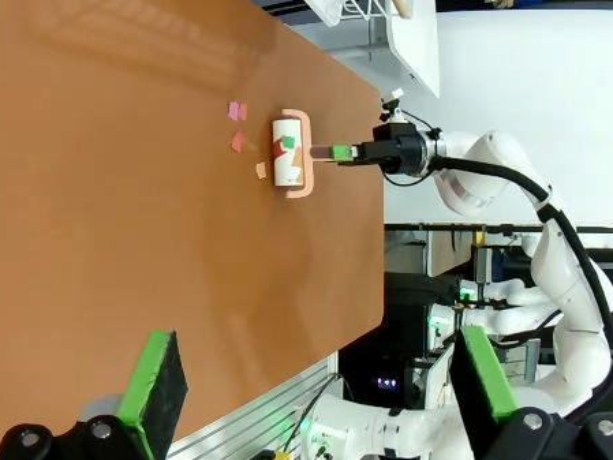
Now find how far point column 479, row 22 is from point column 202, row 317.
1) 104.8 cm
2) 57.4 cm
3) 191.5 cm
3) 191.5 cm

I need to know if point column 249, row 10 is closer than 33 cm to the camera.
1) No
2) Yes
1) No

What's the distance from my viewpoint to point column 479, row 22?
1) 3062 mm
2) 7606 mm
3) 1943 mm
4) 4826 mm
3) 1943 mm

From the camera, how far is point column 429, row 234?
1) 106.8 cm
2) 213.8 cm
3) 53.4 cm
2) 213.8 cm

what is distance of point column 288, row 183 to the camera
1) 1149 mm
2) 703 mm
2) 703 mm

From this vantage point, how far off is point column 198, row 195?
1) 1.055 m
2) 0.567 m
2) 0.567 m

